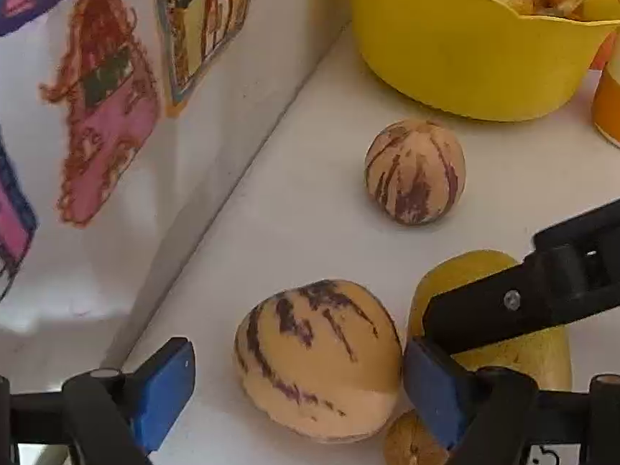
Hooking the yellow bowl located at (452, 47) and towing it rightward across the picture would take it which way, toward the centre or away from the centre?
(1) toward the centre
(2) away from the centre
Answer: 2
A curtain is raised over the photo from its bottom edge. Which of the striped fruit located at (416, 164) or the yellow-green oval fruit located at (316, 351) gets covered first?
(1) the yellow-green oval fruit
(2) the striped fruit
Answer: 1
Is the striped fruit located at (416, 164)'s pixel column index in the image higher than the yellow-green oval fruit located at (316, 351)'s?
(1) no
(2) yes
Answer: 2
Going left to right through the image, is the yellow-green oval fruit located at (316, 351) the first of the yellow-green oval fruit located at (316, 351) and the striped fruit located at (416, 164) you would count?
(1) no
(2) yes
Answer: 2
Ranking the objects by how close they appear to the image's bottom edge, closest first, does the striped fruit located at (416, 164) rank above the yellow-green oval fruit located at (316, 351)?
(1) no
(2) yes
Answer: 1
